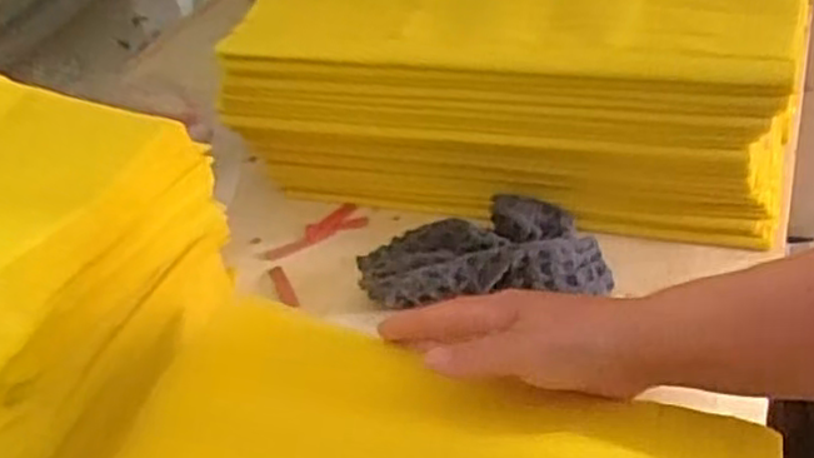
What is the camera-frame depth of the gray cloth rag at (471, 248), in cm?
57.3
